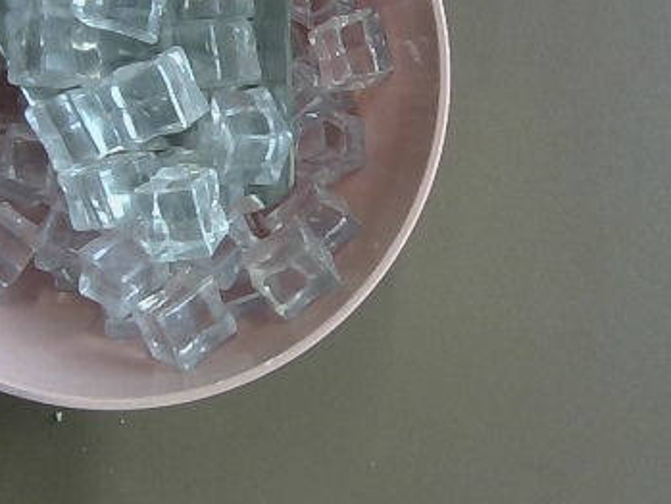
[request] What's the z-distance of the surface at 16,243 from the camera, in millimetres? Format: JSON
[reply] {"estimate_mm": 299}
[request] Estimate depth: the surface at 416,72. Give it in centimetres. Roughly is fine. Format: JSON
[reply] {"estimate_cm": 29}
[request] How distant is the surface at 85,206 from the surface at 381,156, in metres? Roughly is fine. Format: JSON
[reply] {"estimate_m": 0.10}
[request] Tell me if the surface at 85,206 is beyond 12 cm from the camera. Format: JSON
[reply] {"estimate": true}
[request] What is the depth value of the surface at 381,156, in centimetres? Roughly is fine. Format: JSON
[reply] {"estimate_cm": 31}
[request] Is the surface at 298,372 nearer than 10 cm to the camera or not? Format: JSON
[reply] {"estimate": false}
